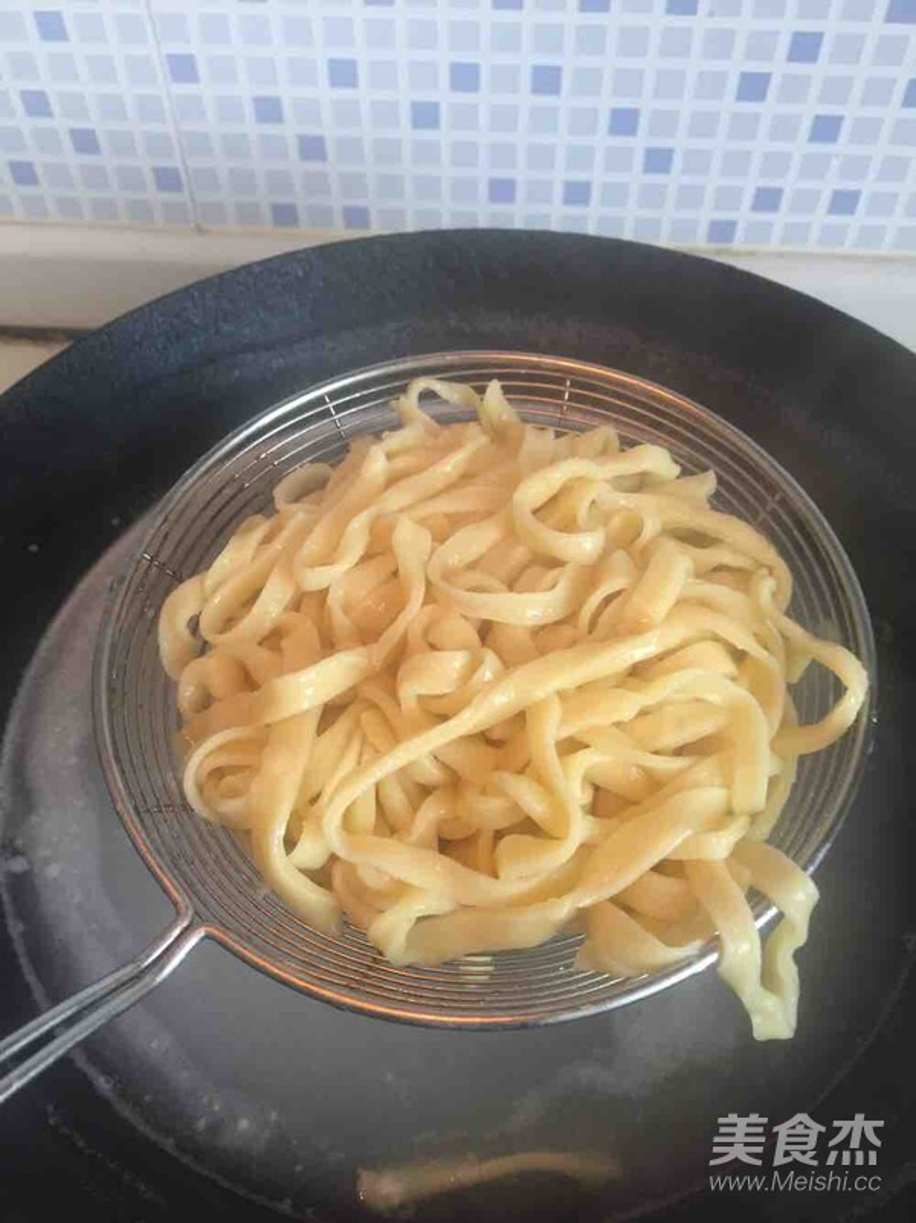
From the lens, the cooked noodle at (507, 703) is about 42 cm away.
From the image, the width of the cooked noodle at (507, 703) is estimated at 17 cm.
